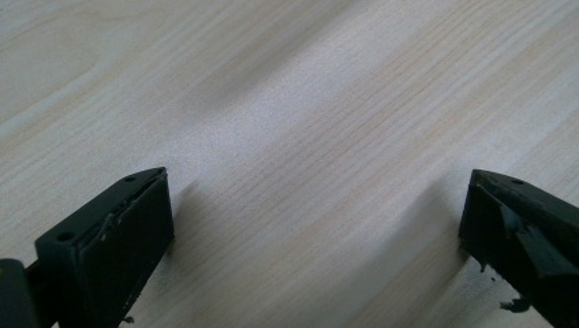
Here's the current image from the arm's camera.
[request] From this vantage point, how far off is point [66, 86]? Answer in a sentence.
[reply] I'd estimate 4.5 inches.
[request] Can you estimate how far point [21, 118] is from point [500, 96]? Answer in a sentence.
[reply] It's about 7.2 inches.
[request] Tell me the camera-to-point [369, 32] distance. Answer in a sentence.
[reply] That's 4.7 inches.
